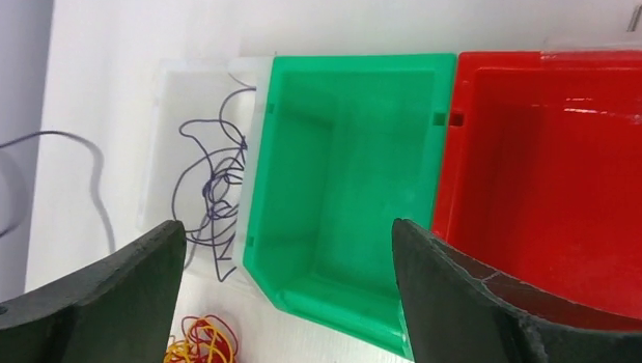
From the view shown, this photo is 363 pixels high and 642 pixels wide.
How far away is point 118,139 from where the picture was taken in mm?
512

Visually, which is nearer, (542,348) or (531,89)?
(542,348)

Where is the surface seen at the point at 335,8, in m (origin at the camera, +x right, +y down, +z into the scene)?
(0.011, -0.141, 0.365)

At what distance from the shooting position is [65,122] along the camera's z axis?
576 millimetres

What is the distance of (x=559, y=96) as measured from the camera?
24.7 cm

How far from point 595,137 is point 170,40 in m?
0.401

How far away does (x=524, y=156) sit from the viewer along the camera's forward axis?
28.2 cm

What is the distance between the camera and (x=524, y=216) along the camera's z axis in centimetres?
28.3

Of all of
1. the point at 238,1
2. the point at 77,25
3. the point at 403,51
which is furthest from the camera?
the point at 77,25

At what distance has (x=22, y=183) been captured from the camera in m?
0.636

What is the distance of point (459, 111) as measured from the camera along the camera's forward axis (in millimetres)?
229

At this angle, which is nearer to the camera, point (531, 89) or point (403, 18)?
point (531, 89)

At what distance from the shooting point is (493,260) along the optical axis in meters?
0.289

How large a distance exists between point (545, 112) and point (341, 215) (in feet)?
0.504

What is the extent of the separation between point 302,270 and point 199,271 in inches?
5.38

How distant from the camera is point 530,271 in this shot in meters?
0.280

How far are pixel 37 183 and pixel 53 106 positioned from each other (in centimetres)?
11.2

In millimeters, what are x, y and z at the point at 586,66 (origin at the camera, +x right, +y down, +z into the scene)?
(115, -50, 202)

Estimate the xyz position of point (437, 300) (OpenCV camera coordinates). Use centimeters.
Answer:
(2.7, 2.8, 10.7)

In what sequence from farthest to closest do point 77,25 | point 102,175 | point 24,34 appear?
point 24,34 → point 77,25 → point 102,175

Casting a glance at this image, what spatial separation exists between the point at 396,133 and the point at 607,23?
0.449 feet

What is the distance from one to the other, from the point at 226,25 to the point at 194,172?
14.8cm

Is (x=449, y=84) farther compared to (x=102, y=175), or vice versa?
(x=102, y=175)
